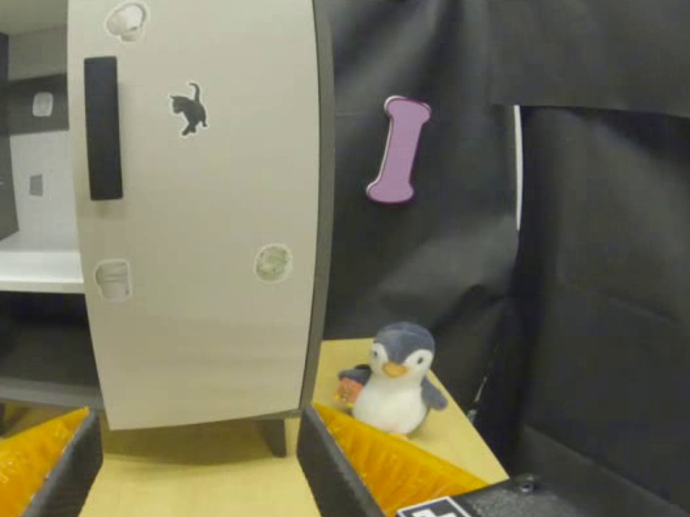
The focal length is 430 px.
> Give me the direct distance from the spot at (390, 181) to the spot at (334, 340). (Unit: cm)
47.0
> Distance to the spot at (537, 255) exceeds distance to the spot at (94, 272) by how much, in cm?
65.0
> distance the spot at (94, 272) and the spot at (301, 138)
(Unit: cm)
26.3
> What's farther from the viewpoint: the spot at (301, 138) or the spot at (379, 229)?
spot at (379, 229)
> Estimate the distance between the camera and the spot at (390, 181). (Unit: cm)
104.7
> How far is the spot at (334, 340) from me, looking through this camera, in cm?
104.8
> How far from the camera would you say the spot at (338, 101) is, in cm?
95.0
